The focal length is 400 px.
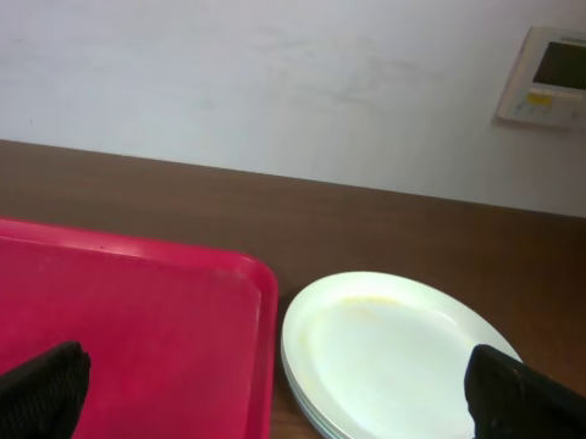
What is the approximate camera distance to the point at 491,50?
562mm

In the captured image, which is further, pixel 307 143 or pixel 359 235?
pixel 307 143

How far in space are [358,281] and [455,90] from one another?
1.211ft

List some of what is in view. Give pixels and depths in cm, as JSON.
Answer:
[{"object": "plates", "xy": [376, 360], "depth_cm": 32.2}, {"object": "wall panel", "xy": [569, 76], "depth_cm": 58.1}]

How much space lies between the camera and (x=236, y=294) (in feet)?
1.21

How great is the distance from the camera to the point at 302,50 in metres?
0.55

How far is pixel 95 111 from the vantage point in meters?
0.58

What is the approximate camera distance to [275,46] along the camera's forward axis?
54.7 cm

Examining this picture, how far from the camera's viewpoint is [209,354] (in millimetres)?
301

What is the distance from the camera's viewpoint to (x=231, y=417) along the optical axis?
26.0 cm

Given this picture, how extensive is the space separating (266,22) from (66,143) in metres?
0.36

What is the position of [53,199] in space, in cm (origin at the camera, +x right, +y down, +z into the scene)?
(-27.7, -2.3, 44.3)

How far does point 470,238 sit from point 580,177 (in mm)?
267

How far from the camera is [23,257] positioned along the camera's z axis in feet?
1.14

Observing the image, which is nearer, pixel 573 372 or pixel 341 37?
pixel 573 372

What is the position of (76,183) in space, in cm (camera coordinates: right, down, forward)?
(-27.3, -4.5, 48.3)

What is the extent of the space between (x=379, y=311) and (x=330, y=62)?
1.193 feet

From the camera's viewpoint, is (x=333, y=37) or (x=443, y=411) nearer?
(x=443, y=411)
